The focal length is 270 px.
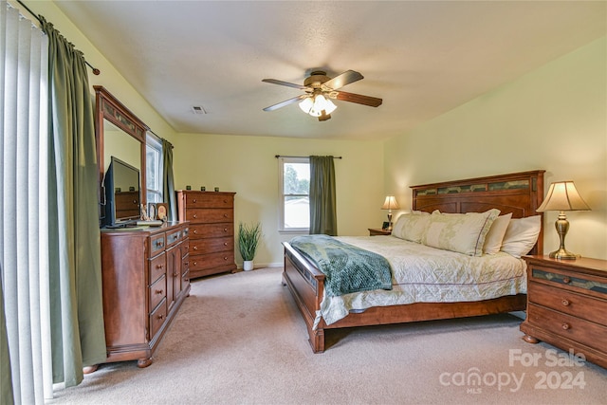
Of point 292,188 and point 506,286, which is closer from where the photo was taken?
point 506,286

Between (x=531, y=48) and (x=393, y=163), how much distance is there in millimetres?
3130

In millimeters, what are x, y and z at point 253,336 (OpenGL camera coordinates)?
(-453, -1217, -2484)

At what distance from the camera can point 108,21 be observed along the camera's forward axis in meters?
1.96

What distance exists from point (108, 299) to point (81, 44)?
6.38 ft

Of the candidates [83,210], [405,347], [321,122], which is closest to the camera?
[83,210]

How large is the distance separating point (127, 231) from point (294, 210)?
365 centimetres

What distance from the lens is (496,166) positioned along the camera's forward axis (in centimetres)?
319

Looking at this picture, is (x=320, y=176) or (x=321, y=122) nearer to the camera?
(x=321, y=122)

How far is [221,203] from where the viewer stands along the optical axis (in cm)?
468

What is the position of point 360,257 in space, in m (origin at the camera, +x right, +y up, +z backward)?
(0.51, -0.49, -2.43)

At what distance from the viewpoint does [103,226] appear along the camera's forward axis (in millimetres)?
2227

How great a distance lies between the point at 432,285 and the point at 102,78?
3451 millimetres

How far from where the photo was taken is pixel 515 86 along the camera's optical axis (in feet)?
9.62

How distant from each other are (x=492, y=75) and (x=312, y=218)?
11.5 feet

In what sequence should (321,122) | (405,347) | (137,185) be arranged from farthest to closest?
(321,122), (137,185), (405,347)

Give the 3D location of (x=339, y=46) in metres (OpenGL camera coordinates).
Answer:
(0.30, 1.29, -2.27)

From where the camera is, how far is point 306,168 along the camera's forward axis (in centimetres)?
551

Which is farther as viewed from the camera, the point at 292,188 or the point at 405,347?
the point at 292,188

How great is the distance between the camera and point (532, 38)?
85.8 inches

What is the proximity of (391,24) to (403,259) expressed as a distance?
1.92 metres

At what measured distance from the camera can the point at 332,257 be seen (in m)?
2.44

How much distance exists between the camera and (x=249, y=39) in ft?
7.11
